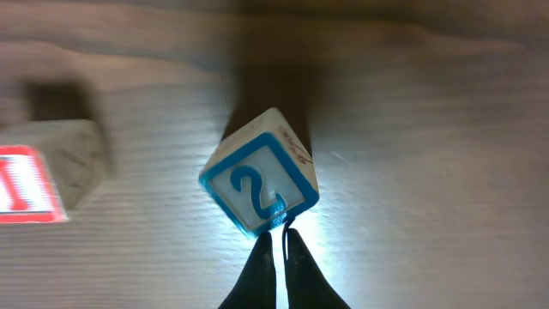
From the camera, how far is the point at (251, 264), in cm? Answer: 7.1 cm or so.
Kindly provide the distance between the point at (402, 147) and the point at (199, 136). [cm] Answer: Close to 8.3 cm.
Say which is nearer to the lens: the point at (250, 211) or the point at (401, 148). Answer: It looks like the point at (250, 211) is nearer.
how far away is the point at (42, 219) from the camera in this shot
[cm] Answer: 9.9 cm.
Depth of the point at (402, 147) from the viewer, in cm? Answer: Estimated at 11.2 cm.
